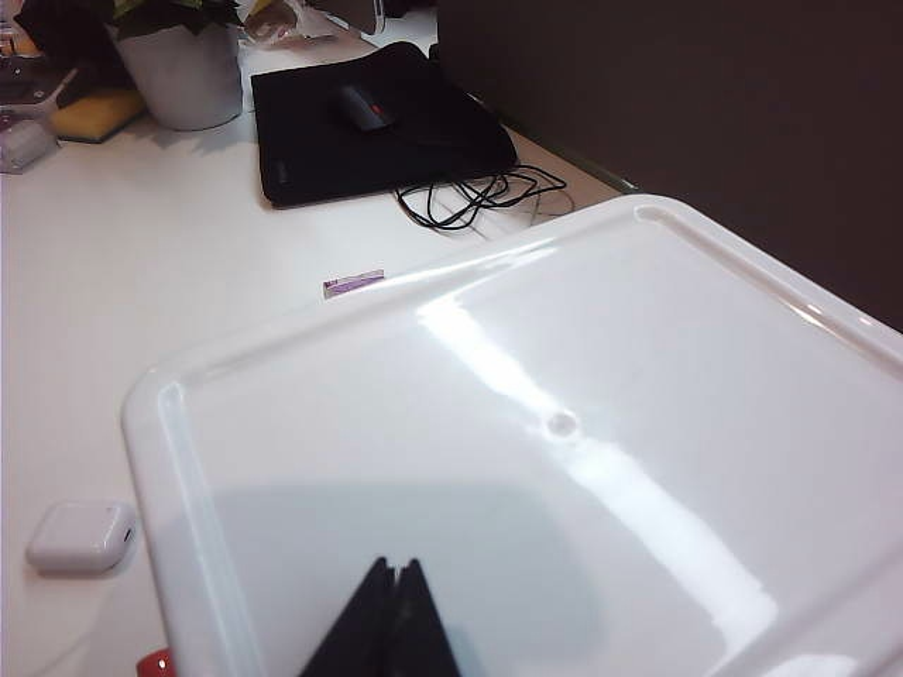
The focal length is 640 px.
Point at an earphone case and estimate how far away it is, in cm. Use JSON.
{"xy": [81, 538], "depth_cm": 38.2}
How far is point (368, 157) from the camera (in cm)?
72.6
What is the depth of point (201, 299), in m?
0.581
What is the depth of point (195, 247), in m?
0.644
